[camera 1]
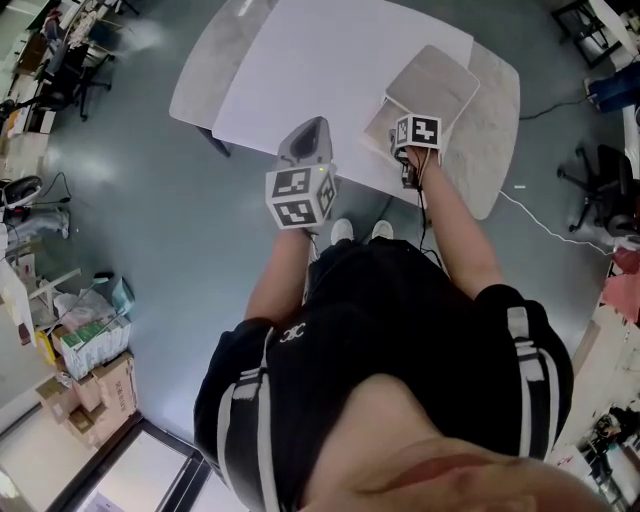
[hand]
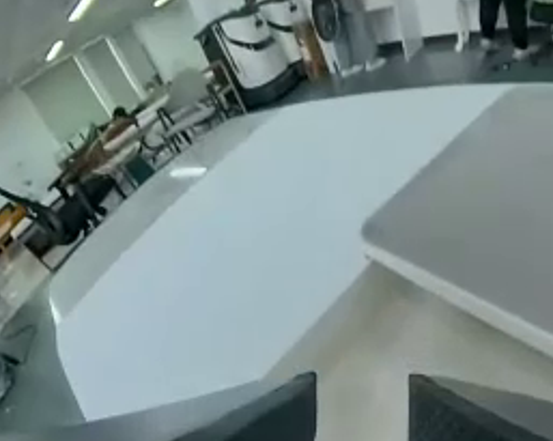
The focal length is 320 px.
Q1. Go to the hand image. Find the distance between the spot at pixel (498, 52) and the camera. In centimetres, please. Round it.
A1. The depth is 213cm.

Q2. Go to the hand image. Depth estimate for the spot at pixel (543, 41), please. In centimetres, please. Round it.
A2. The camera is 191cm from the spot at pixel (543, 41).

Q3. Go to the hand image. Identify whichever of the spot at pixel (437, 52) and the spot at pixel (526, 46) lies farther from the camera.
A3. Looks like the spot at pixel (437, 52).

